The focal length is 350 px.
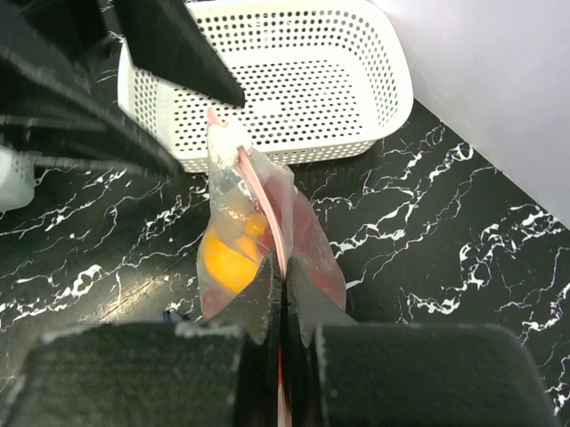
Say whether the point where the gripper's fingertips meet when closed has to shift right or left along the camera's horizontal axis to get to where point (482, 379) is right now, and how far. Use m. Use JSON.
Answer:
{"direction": "right", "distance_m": 0.019}

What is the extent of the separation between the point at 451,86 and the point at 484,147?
99 mm

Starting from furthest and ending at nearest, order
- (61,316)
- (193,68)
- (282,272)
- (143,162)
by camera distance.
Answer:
(61,316), (193,68), (143,162), (282,272)

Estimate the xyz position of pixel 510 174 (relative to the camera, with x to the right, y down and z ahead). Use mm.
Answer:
(315, -60, 489)

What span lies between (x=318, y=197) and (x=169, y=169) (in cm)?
32.8

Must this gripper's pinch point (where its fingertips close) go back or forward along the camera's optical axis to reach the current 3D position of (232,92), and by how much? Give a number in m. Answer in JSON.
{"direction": "forward", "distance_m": 0.044}

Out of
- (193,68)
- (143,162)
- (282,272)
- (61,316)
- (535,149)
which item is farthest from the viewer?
(535,149)

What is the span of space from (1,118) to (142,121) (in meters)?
0.29

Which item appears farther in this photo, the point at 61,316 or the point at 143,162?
the point at 61,316

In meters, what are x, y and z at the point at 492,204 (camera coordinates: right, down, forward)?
(0.282, -0.018, 0.479)

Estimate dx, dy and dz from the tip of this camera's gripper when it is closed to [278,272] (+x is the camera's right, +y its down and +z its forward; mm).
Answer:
(-2, 0, -28)

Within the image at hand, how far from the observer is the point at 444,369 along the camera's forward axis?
32 millimetres

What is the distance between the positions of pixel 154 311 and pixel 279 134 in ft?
0.94

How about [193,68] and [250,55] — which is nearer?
[193,68]

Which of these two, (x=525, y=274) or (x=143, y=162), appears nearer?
(x=143, y=162)

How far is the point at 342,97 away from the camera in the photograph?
0.52m

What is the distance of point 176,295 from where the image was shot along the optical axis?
16.57 inches

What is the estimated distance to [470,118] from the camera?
0.48m

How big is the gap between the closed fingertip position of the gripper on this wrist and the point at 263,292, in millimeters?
48

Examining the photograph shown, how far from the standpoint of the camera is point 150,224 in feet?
1.48

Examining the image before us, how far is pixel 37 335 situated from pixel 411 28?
0.61m

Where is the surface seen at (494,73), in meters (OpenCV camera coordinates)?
(0.249, -0.174, 0.417)

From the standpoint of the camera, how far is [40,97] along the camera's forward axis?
144 mm

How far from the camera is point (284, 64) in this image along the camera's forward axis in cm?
54.1

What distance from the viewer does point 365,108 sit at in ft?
1.69

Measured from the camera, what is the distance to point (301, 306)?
90 millimetres

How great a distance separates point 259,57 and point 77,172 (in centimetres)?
31.2
